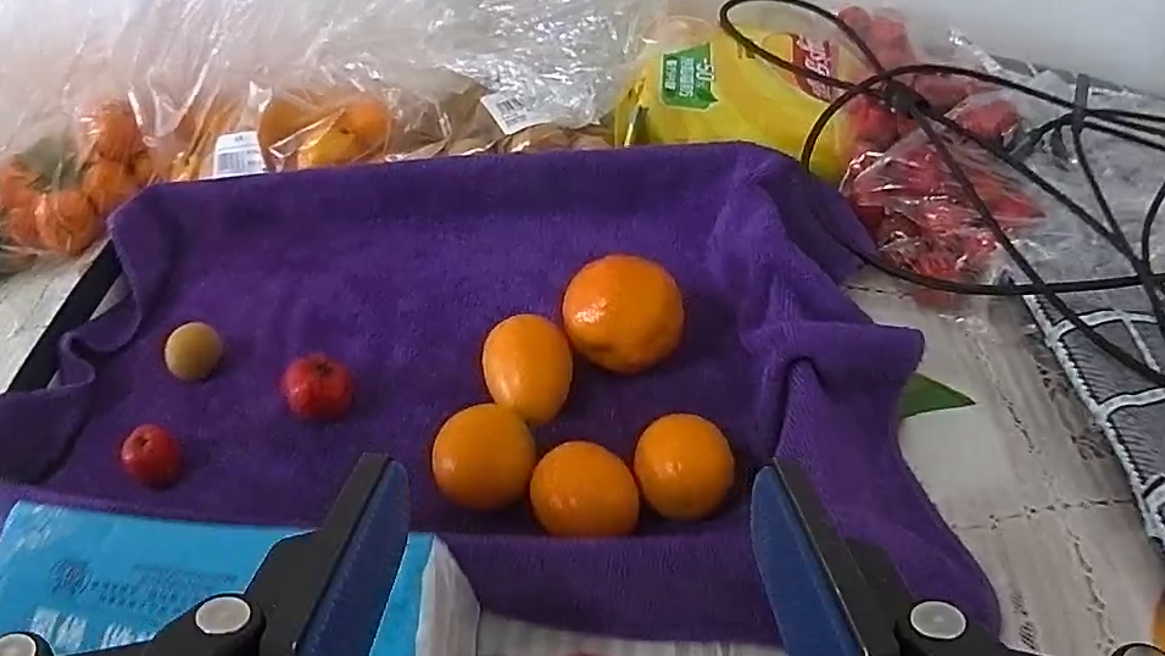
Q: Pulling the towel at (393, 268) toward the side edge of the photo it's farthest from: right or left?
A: Right
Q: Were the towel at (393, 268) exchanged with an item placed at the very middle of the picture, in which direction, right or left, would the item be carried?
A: Left
